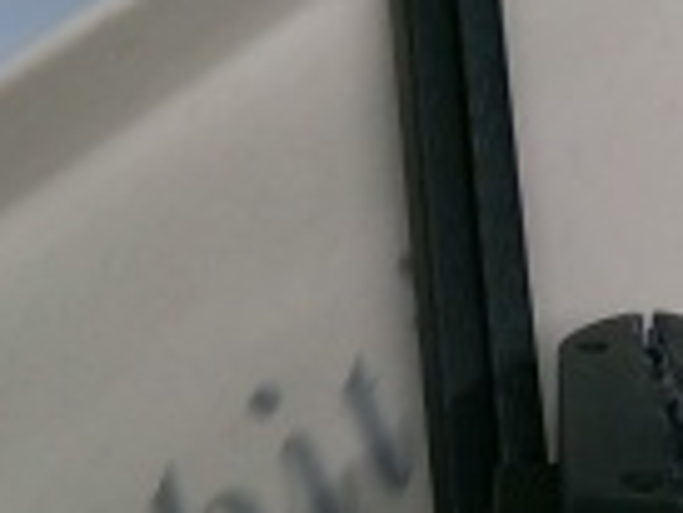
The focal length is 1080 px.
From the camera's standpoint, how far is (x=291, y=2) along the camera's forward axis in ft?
0.437

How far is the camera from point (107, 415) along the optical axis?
11.5 cm

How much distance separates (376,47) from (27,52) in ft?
0.125

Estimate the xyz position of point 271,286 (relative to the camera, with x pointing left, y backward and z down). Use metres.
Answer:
(0.007, -0.120, 0.003)

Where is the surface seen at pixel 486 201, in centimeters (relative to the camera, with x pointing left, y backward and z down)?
(-1.6, -12.1, -0.6)

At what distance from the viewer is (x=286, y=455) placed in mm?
112

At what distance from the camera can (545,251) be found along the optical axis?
4.75 inches

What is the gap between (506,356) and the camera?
0.331 ft

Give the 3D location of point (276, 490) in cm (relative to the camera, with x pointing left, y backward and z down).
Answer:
(0.6, -11.1, 2.4)

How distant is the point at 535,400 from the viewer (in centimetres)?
9.3

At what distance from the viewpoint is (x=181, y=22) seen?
0.128 metres

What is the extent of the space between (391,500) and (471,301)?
23 millimetres

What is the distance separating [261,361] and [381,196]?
23 mm

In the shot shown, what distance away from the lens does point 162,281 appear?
12.1 cm

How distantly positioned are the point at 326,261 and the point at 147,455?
2.8cm

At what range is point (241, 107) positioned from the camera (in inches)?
5.11
